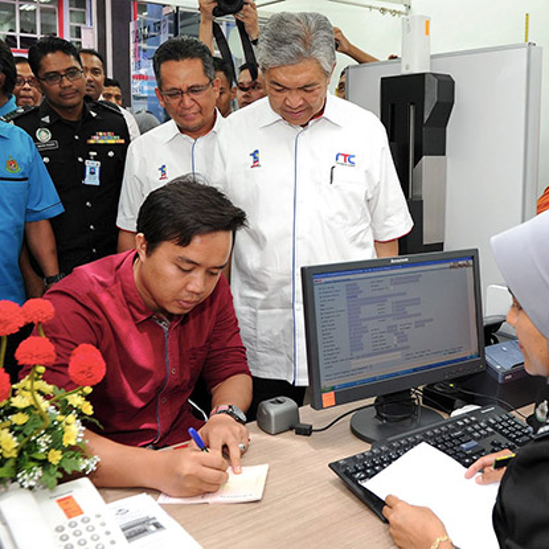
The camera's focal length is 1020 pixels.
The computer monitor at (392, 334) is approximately 47 cm in width.
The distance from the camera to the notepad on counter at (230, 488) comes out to 196 cm.
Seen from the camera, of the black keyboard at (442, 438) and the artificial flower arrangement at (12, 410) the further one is the black keyboard.
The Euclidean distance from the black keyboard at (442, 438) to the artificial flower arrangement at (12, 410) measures 87 cm.
